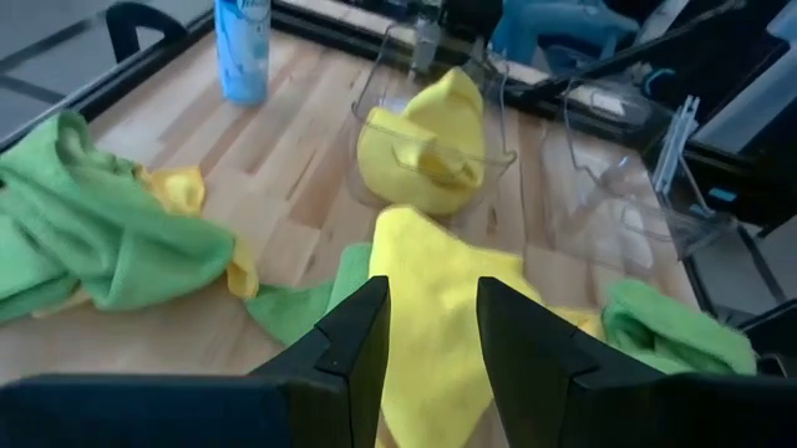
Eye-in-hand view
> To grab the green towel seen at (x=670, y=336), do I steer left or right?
right
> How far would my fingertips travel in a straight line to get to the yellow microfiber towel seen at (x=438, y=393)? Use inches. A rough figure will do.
8 in
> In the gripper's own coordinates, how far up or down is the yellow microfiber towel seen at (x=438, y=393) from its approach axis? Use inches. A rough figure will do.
down by 6 in
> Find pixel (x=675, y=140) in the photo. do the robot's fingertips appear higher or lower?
lower
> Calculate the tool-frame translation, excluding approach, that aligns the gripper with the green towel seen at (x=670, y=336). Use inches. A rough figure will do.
right by 8 in, down by 6 in
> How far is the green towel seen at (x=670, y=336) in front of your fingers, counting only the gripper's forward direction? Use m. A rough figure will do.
0.18 m
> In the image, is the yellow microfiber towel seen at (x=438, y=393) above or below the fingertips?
below
